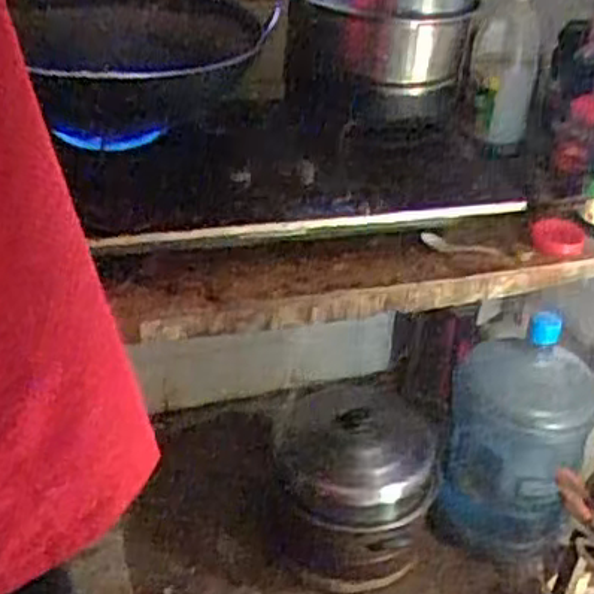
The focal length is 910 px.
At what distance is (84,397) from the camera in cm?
70.2

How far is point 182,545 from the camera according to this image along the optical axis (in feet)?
5.608

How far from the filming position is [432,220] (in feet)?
4.430

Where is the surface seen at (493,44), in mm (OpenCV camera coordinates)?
(345, -444, 1612)

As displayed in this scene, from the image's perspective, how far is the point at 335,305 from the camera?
4.531ft

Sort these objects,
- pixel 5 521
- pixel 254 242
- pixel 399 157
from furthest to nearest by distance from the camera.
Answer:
pixel 399 157 → pixel 254 242 → pixel 5 521

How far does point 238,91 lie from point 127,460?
823mm

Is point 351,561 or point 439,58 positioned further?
point 351,561

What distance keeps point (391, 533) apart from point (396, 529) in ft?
0.039

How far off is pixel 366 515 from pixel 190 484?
36.5 cm

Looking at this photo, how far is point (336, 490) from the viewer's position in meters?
1.590

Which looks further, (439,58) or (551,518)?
(551,518)

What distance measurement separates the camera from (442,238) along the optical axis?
4.582ft

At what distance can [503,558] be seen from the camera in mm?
1751

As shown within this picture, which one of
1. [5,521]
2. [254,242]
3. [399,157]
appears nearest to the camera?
[5,521]

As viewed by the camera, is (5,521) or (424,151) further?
(424,151)

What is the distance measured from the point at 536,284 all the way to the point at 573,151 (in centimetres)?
25.5

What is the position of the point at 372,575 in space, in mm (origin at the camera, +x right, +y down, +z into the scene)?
(141, 523, 1692)

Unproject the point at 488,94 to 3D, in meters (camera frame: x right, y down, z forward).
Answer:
(0.363, -0.382, 1.731)

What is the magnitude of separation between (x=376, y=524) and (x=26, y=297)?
110.8cm

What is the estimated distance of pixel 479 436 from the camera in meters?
1.627

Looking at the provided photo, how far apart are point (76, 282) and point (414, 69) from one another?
2.584 ft

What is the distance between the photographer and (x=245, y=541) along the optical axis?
1732mm
